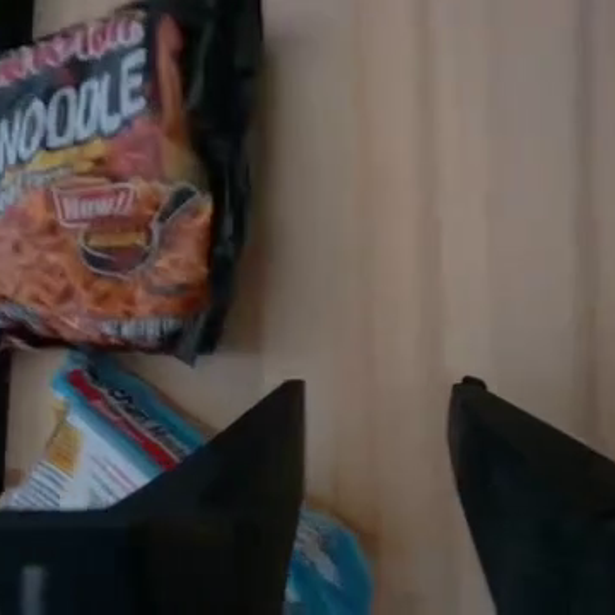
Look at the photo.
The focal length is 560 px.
Query: How far is the dark packet at 94,188 from my fingertips in millimetres? A rough figure will do. (Use "null" if it's out of view.)
Result: About 111 mm
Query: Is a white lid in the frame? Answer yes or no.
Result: No
